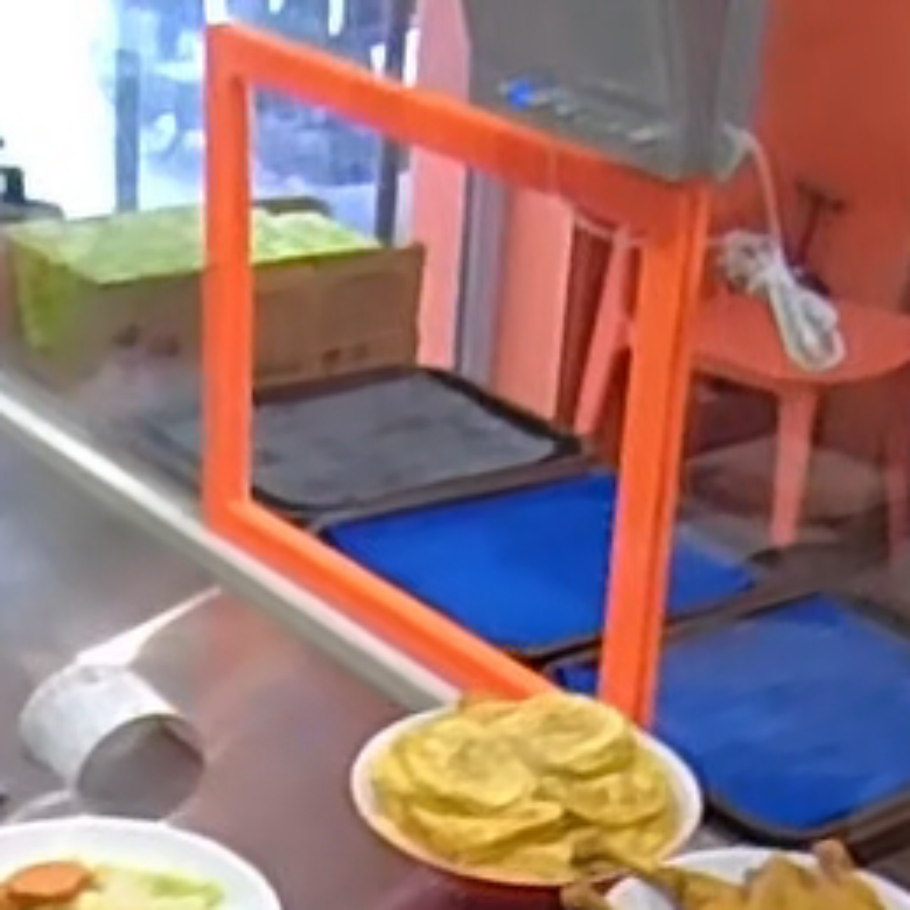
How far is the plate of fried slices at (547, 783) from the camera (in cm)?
121.5
